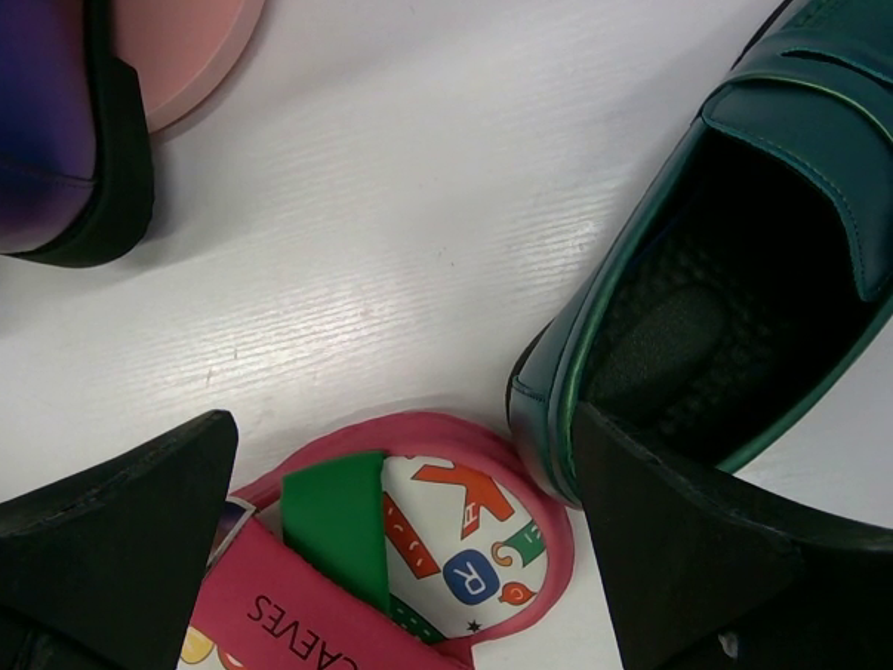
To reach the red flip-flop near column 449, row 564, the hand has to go right.
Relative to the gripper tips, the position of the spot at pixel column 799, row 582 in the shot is lower.
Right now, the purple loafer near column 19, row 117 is 0.175 m from the gripper tips.
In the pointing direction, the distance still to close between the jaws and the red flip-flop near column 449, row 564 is 0.005 m.
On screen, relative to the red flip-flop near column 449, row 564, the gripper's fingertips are higher.
